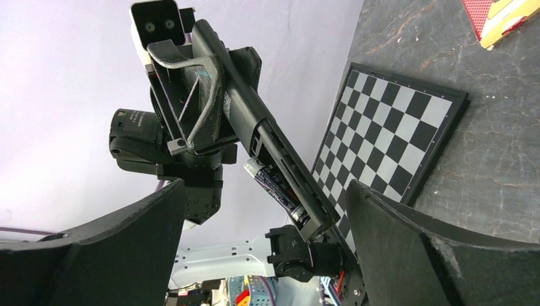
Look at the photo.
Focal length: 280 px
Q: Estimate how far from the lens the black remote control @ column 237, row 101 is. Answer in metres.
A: 0.154 m
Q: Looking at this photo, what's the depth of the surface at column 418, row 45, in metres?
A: 0.445 m
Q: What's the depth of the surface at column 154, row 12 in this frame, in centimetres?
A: 24.7 cm
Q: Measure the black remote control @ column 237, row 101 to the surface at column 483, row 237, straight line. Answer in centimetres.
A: 12.2 cm
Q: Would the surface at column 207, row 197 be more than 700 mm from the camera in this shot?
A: no
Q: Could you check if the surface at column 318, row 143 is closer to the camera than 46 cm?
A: no
